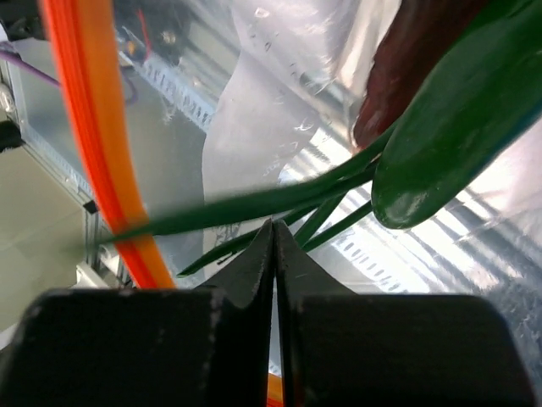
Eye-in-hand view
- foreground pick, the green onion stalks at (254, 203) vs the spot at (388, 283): green onion stalks at (254, 203)
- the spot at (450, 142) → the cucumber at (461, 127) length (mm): 7
